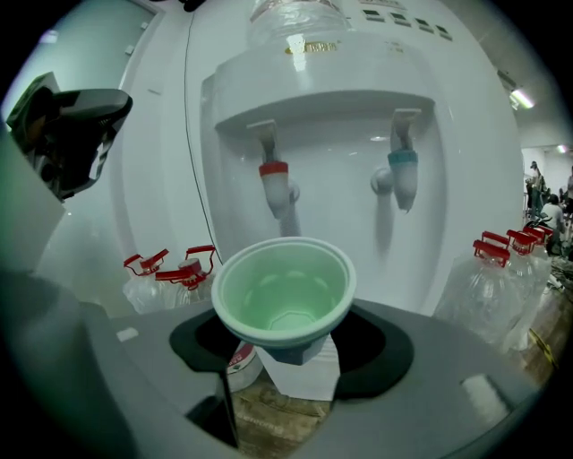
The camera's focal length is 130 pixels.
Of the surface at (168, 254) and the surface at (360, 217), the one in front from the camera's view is the surface at (360, 217).
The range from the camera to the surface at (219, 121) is 12.4 centimetres.
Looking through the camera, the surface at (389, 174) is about 11.5 centimetres away.
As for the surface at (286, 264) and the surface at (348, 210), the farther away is the surface at (348, 210).
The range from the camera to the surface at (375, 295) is 15.3 centimetres.
